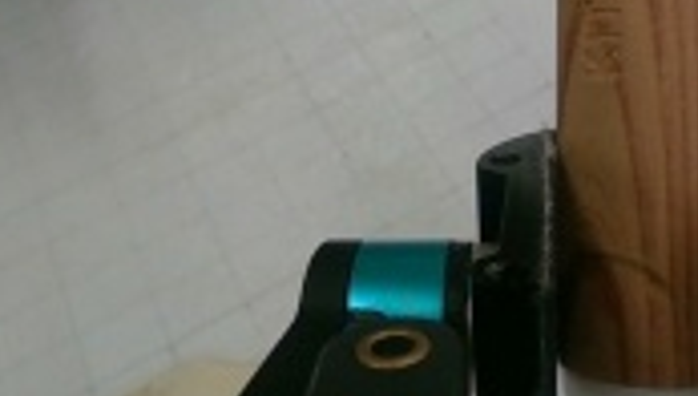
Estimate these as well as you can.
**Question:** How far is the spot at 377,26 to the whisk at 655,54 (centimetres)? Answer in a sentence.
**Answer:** It's about 24.8 centimeters.

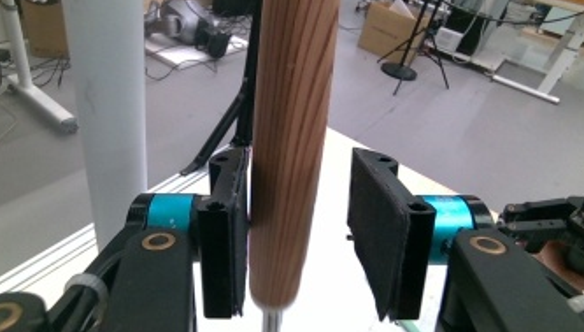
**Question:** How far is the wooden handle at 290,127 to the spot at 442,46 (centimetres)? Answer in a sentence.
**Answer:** It's about 362.2 centimeters.

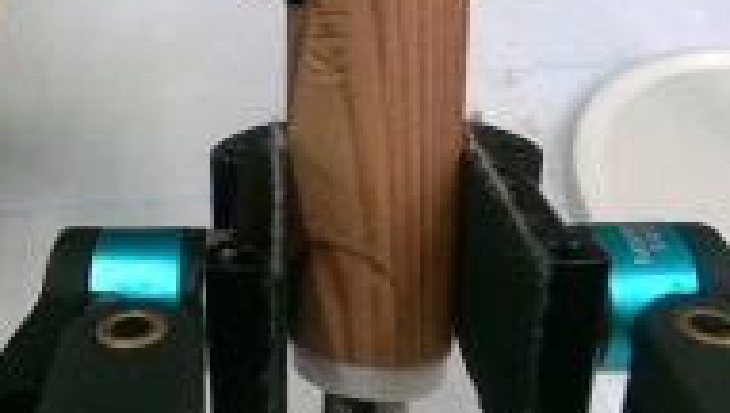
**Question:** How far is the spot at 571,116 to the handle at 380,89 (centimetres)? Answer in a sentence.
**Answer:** It's about 31.6 centimeters.

